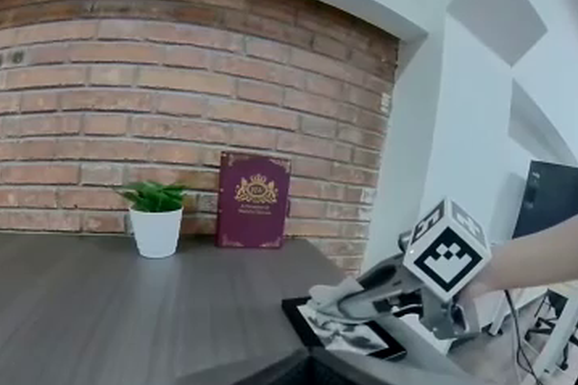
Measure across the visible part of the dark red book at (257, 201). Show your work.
Actual size ≈ 15.9 cm
Opposite edges: (219, 199), (287, 203)
Size in pixels = √((287 − 219)² + (203 − 199)²) = 68 px
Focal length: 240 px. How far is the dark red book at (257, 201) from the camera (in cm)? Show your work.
Distance from the camera = focal length × actual size ÷ size in pixels = 240 × 15.9 ÷ 68 = 56.1 cm
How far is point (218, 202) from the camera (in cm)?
53.8
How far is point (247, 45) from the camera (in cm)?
52.4
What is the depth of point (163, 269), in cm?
41.0
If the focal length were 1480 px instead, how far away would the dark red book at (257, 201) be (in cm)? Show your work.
Distance from the camera = focal length × actual size ÷ size in pixels = 1480 × 15.9 ÷ 68 = 346.1 cm
